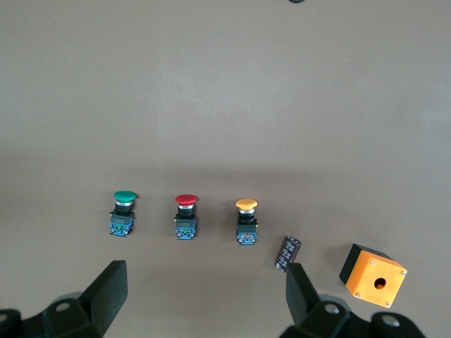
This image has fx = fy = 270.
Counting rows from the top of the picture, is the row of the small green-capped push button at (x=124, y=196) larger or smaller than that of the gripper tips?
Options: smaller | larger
smaller
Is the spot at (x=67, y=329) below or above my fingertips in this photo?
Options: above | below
below
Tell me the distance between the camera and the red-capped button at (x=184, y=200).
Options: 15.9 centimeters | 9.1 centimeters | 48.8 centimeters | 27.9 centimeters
48.8 centimeters
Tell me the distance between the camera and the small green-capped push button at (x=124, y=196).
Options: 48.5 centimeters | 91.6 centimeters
48.5 centimeters
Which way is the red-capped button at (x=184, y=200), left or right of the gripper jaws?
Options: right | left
left
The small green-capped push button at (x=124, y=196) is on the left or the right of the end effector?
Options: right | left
left
